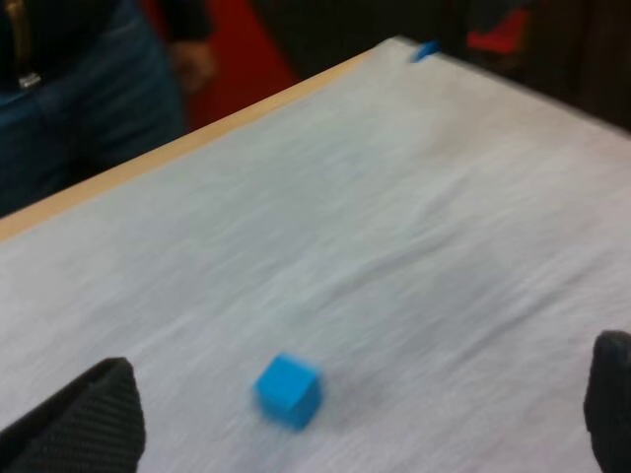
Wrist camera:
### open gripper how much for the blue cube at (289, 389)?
5.1 centimetres

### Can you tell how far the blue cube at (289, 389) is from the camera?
42.7 centimetres

